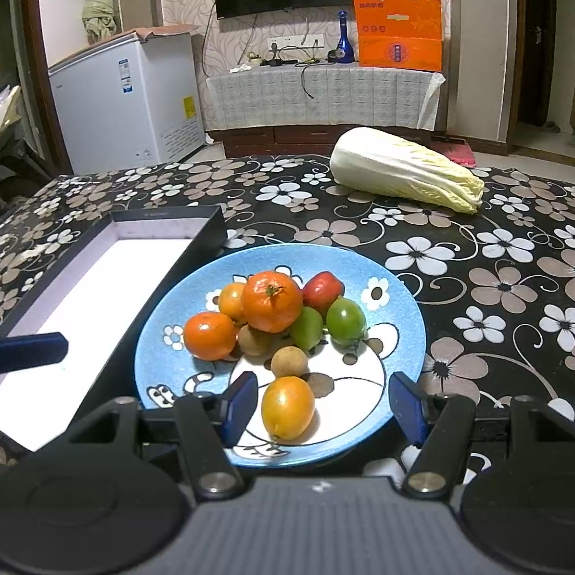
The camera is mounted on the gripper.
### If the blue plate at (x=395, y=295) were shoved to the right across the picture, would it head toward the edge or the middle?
The edge.

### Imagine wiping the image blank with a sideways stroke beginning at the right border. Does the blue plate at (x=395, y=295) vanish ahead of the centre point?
Yes.

